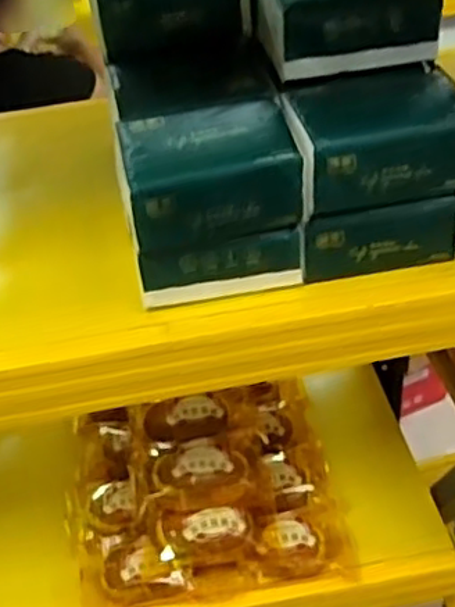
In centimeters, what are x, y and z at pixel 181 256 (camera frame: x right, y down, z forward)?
(-3.2, -3.3, 54.8)

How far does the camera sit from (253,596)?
80.7 cm

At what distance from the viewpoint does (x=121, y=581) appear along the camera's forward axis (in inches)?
31.21

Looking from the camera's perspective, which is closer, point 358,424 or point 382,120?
point 382,120

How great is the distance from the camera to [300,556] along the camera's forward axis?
0.795 metres

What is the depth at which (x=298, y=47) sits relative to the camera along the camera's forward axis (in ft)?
1.835

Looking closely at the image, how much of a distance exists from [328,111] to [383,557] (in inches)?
19.48

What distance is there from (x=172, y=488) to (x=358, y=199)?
372mm

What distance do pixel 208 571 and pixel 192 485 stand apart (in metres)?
0.098

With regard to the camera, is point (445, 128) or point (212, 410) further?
point (212, 410)

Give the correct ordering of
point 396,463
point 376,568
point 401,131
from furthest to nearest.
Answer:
1. point 396,463
2. point 376,568
3. point 401,131

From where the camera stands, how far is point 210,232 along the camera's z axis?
0.537m

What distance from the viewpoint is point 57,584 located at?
0.865m

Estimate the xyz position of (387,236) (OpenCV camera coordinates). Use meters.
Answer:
(0.116, -0.048, 0.572)

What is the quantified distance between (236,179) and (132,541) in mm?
452

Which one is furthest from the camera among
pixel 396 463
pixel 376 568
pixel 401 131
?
pixel 396 463

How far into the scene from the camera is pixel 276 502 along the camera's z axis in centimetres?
84.4

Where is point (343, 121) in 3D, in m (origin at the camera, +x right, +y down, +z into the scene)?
(0.080, -0.125, 0.539)

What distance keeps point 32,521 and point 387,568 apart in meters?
0.390

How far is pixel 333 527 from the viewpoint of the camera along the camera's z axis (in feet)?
2.776

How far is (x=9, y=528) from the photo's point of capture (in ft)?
2.904

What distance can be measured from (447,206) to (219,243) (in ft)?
0.547

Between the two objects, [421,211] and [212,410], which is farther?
[212,410]
